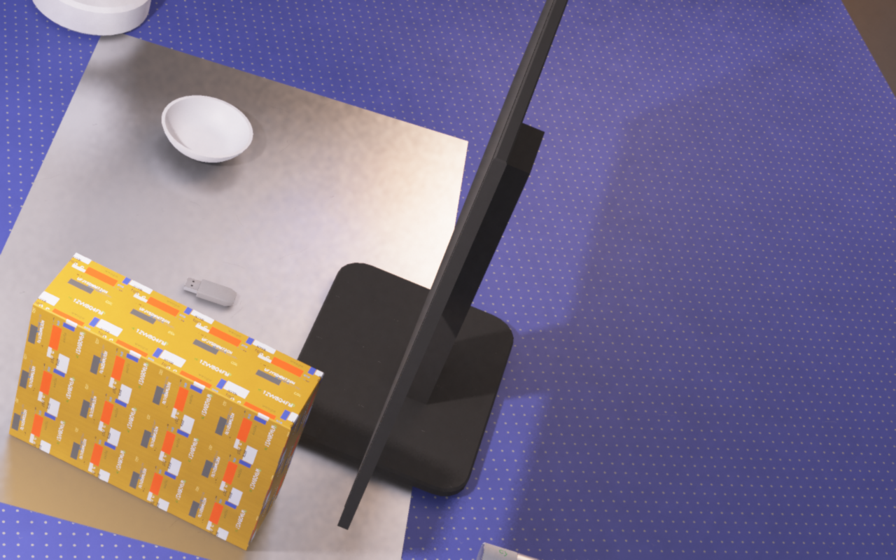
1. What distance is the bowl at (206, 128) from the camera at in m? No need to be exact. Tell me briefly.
It's roughly 1.6 metres from the lens.
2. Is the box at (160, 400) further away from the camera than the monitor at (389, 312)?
no
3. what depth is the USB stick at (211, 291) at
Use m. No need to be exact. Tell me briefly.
I'd say 1.4 metres.
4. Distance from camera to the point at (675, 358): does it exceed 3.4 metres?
no
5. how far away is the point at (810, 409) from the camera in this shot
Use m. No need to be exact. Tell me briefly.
Around 1.6 metres.
